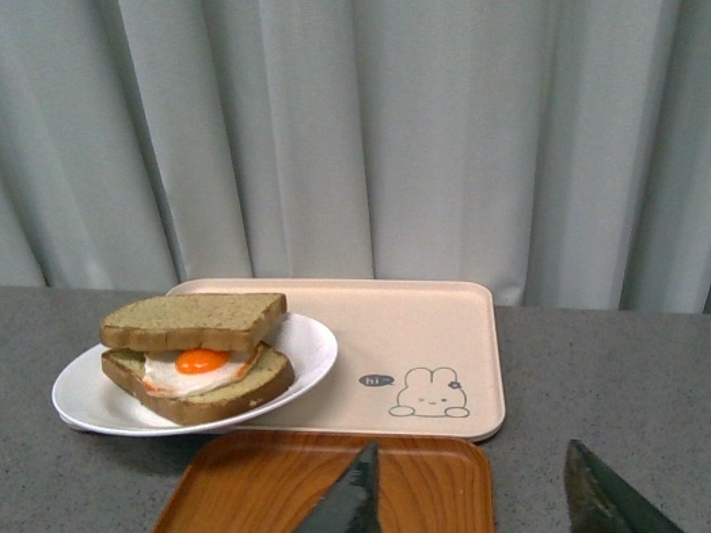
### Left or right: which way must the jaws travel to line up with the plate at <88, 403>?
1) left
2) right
1

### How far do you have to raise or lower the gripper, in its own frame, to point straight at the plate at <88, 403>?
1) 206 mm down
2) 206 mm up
1

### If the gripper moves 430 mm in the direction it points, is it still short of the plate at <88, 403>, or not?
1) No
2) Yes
1

